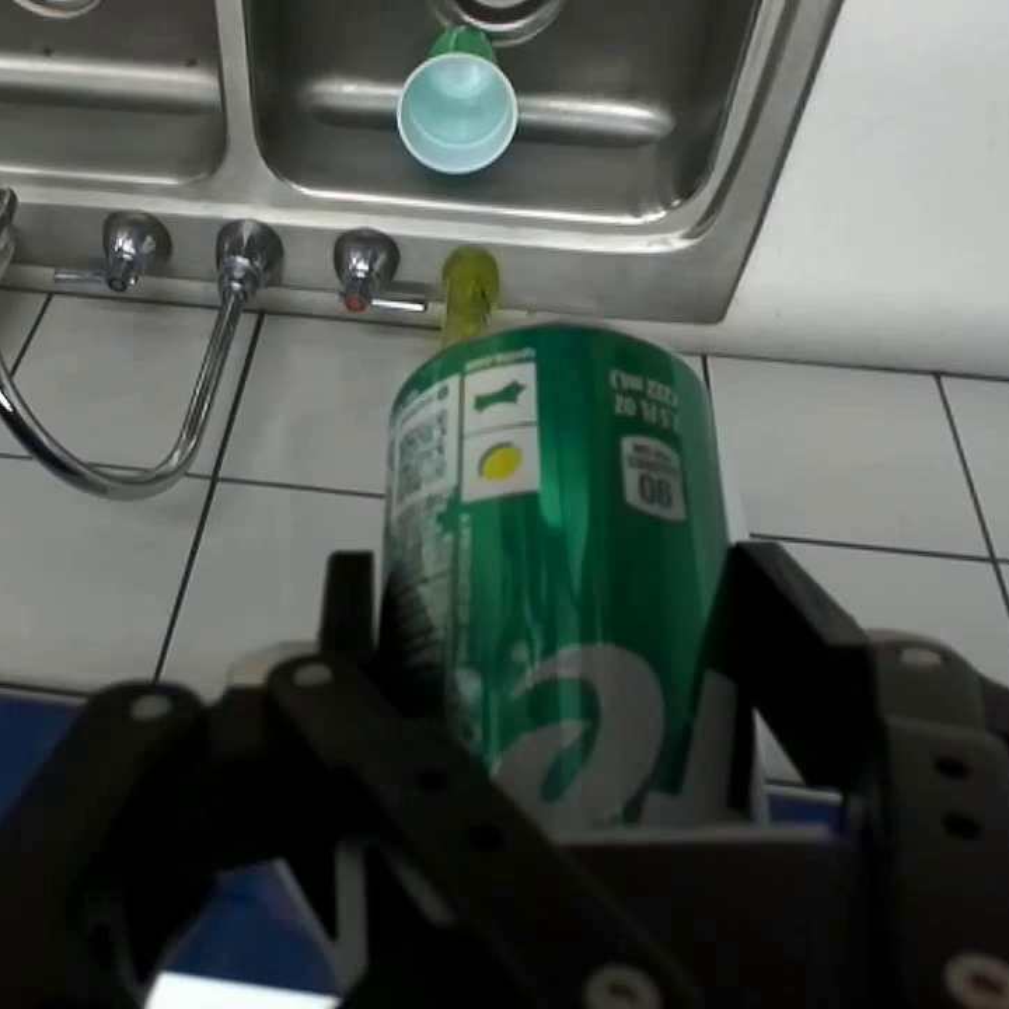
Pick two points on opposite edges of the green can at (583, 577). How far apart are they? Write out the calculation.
Real size: about 5.0 cm
Opposite edges: (384, 594), (724, 566)
Size in pixels = sqrt((724 - 384)^2 + (594 - 566)^2) = 341 px
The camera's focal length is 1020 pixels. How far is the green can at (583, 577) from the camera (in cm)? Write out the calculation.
Depth = focal length * real size / size in pixels = 1020 * 5.0 / 341 = 15.0 cm
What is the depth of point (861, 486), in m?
0.835
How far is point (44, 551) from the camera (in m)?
0.780
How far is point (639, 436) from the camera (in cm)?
15.1
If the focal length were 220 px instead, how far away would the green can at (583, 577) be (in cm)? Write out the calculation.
Depth = focal length * real size / size in pixels = 220 * 5.0 / 341 = 3.2 cm
